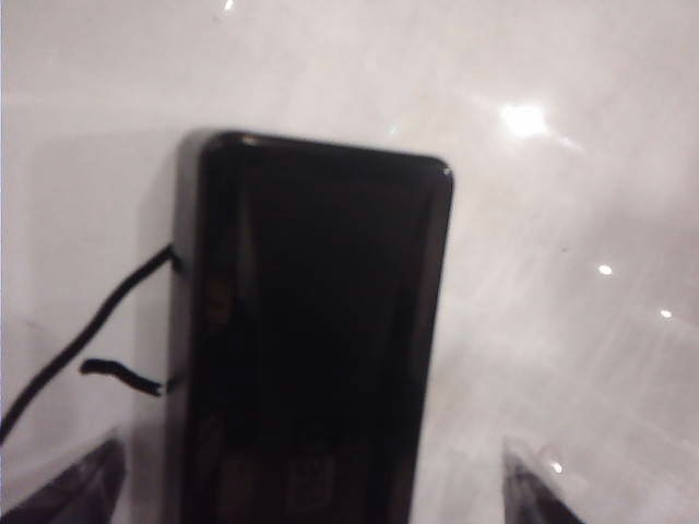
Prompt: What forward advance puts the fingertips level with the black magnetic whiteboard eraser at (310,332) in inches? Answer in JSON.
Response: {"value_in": 0.8}

